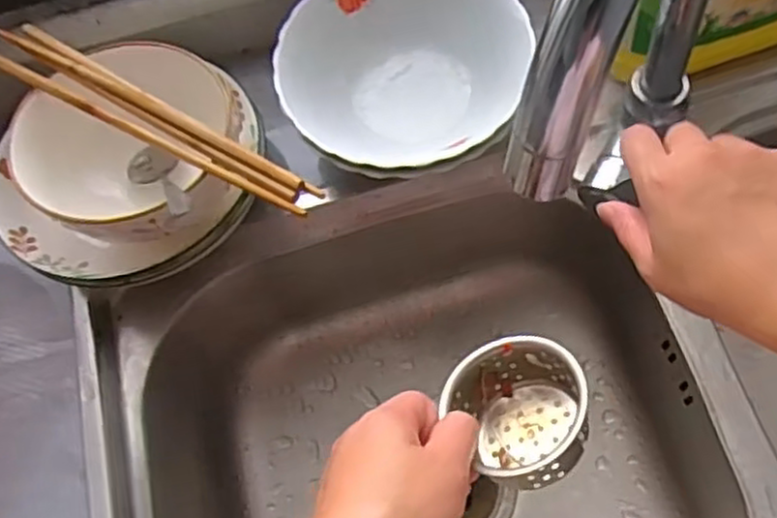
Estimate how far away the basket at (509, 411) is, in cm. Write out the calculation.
Edge pixels: (520, 335), (520, 488)
Real size: about 7.9 cm
Size in pixels = 488 - 335 = 153 px
Focal length: about 730 px
Distance from the camera = focal length * real size / size in pixels = 730 * 7.9 / 153 = 37.7 cm
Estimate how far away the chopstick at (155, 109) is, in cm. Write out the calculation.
Edge pixels: (0, 32), (295, 202)
Real size: about 20.6 cm
Size in pixels = sqrt((295 - 0)^2 + (202 - 32)^2) = 340 px
Distance from the camera = focal length * real size / size in pixels = 730 * 20.6 / 340 = 44.2 cm
